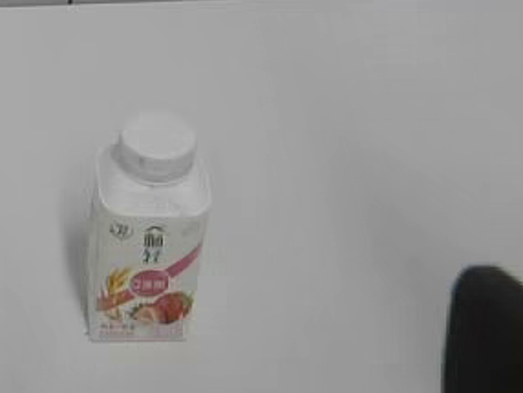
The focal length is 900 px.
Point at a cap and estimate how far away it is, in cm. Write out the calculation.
Location: (158, 141)
Opposite edges: (121, 131), (193, 160)
Size in the image = sqrt((193 - 121)**2 + (160 - 131)**2) = 78 px
True size ~ 3.8 cm
Depth = focal length * true size / size in the image = 900 * 3.8 / 78 = 43.8 cm
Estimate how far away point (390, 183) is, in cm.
60.8
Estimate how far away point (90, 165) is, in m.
0.60
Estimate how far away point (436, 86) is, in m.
0.71
